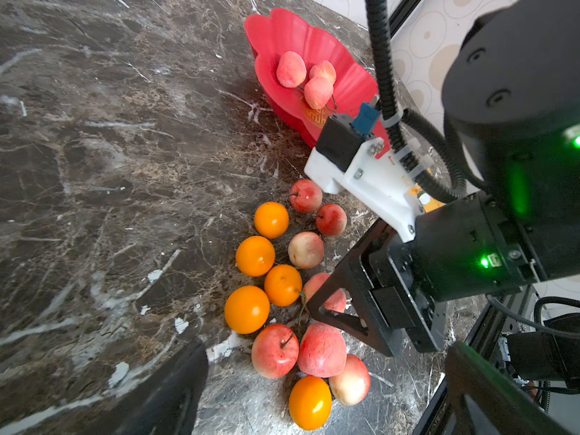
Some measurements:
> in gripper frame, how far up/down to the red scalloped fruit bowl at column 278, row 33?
up by 15.0 cm
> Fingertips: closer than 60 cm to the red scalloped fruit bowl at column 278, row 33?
yes
